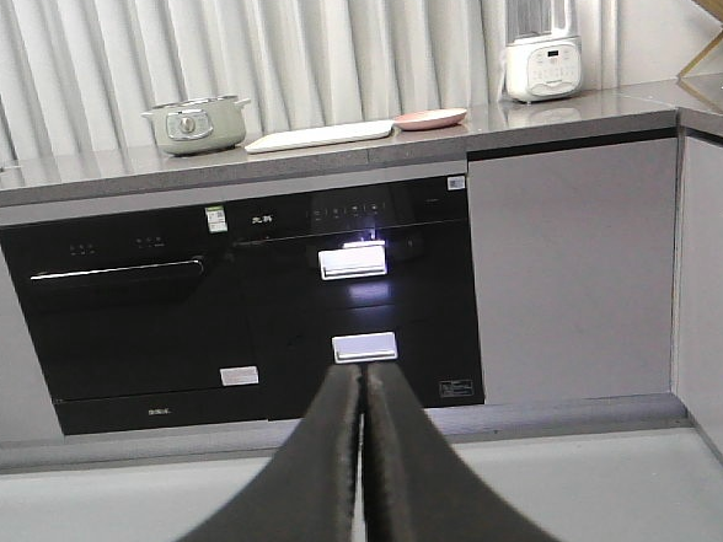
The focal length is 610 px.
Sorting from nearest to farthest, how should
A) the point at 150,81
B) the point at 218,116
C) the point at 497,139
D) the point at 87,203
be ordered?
the point at 497,139
the point at 87,203
the point at 218,116
the point at 150,81

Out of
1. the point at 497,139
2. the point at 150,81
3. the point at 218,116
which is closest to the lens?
the point at 497,139

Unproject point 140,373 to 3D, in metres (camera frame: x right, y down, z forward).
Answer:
(-0.599, 0.277, 1.670)

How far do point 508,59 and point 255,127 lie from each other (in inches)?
33.28

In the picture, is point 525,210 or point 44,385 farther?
point 44,385

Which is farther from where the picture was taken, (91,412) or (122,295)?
(91,412)

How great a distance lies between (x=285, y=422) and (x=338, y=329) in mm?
327

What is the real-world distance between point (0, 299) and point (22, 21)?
37.92 inches

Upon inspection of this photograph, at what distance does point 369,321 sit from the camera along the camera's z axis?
5.152 ft

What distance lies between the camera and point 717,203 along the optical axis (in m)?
1.21

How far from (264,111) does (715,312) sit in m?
1.43

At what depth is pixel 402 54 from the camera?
76.43 inches

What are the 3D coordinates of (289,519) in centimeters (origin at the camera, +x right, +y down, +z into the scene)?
(-0.8, 2.7, 6.8)

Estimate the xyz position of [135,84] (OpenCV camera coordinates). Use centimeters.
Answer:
(-75.3, -62.5, 203.5)

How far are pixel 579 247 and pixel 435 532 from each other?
1484 millimetres

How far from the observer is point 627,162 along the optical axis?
54.04 inches

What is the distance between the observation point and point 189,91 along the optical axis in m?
2.00

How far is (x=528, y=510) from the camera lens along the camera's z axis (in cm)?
140.6

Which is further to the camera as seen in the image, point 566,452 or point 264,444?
point 264,444

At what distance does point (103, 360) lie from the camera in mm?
1663

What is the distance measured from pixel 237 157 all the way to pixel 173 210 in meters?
0.20

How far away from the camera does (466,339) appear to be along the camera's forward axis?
5.148ft

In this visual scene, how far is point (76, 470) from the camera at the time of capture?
1.80 meters
